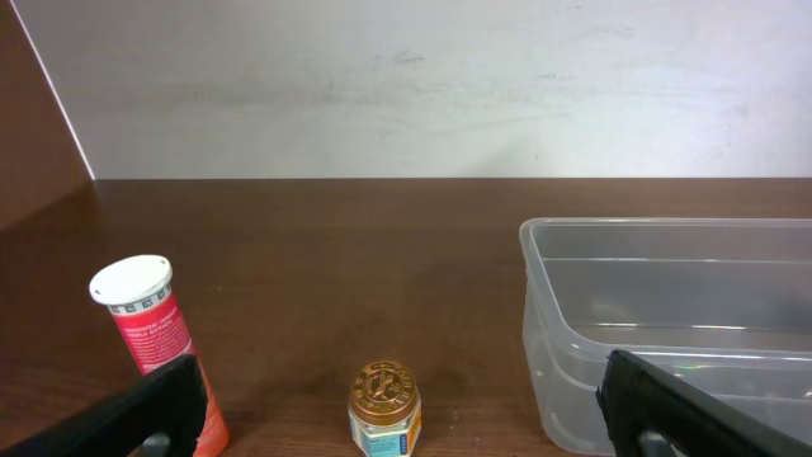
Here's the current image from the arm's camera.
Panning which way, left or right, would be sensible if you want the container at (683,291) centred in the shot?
right
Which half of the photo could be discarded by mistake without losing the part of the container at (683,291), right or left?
left
